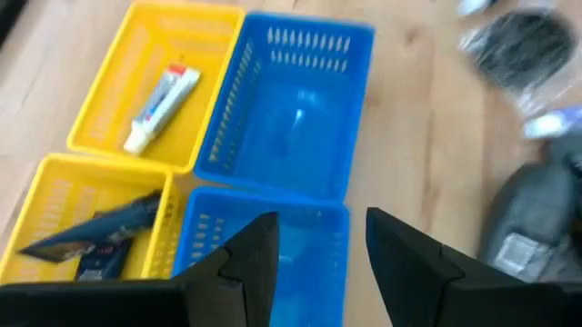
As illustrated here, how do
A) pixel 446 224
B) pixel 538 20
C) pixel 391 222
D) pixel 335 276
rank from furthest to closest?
1. pixel 538 20
2. pixel 446 224
3. pixel 335 276
4. pixel 391 222

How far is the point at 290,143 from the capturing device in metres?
0.272

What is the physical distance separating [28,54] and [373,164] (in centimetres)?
40.1

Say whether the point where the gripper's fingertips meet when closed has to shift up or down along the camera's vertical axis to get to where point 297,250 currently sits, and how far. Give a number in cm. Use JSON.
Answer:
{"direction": "down", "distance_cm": 5.0}

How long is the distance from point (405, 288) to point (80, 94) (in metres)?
0.365

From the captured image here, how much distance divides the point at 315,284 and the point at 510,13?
0.323 meters

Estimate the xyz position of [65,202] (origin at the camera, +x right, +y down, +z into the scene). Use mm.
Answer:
(-190, 30, 242)

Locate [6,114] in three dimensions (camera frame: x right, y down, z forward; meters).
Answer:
(-0.305, -0.055, 0.310)

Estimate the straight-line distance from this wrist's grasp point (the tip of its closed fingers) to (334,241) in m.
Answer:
0.105

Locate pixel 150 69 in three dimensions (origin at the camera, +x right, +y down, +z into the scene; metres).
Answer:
(-0.146, -0.099, 0.297)

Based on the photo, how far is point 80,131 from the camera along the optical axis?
0.774ft

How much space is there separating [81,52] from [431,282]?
0.408 metres

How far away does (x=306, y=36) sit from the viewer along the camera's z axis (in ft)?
0.833

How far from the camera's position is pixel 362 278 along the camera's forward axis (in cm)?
23.4

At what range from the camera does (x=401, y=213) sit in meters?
0.246

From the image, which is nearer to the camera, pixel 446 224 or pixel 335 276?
pixel 335 276

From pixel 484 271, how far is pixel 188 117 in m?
0.279

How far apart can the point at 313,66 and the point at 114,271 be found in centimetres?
24.8

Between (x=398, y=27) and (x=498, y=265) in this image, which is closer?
(x=498, y=265)

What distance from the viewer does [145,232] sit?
0.257 m

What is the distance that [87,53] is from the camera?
0.327 meters

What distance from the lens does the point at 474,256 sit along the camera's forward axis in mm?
231

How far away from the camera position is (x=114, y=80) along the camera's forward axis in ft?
0.850

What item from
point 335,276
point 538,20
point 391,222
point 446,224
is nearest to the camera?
point 391,222

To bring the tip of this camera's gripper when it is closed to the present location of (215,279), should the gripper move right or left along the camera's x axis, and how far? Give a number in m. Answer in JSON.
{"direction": "left", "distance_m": 0.026}

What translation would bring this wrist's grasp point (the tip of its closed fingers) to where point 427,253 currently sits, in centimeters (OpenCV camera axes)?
(2.2, 0.2, -4.0)
